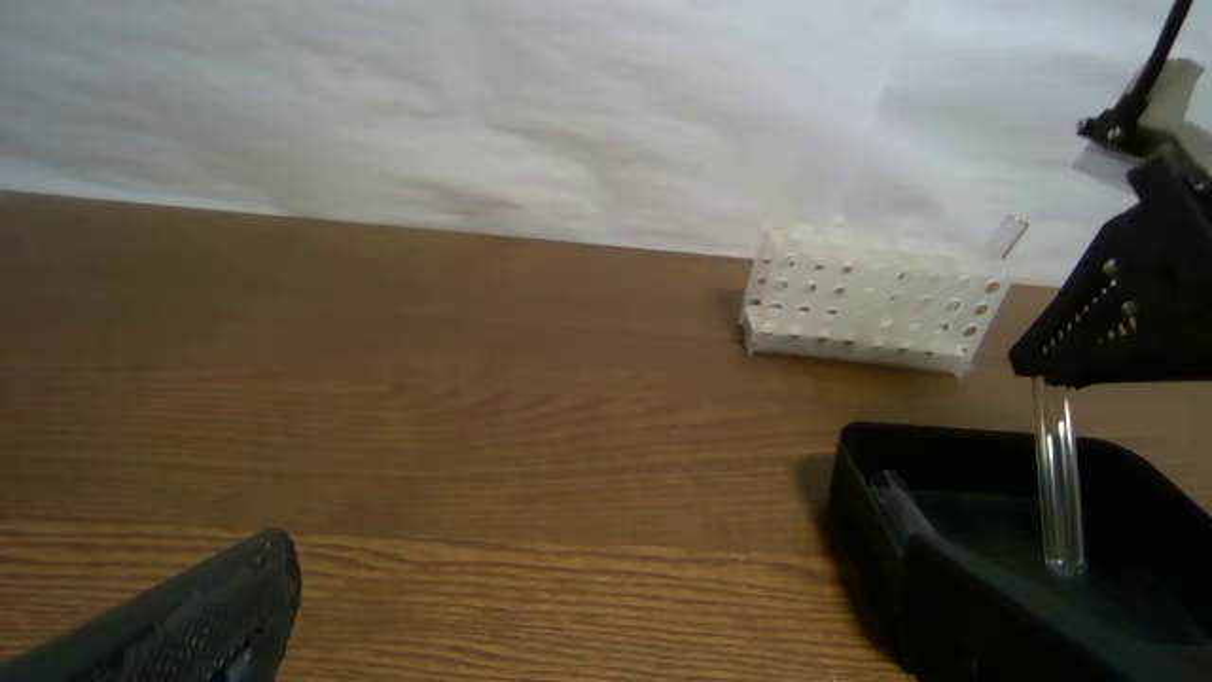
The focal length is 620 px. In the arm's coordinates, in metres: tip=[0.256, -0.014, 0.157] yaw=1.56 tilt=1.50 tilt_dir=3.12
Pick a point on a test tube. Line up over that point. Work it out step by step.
Test tube: at (1053, 419)
Spot straight below the gripper: below the picture
Error right in the picture: about 0.242 m
Error up in the picture: about 0.190 m
Picture right, in the arm's axes = (cos(yaw), sin(yaw)) = (cos(1.56), sin(1.56)) = (0.011, 1.000)
Picture up, in the arm's axes = (-sin(yaw), cos(yaw)) = (-1.000, 0.011)
Move = error right * picture right + error up * picture up = 0.242 * (0.011, 1.000) + 0.190 * (-1.000, 0.011) = (-0.187, 0.244) m
Goal = tip + move = (0.256, -0.014) + (-0.187, 0.244) = (0.069, 0.230) m
Length of the move = sqrt((-0.187)^2 + 0.244^2) = 0.307 m
Lined up before moving (within 0.02 m)? 0.307 >= 0.02, so no
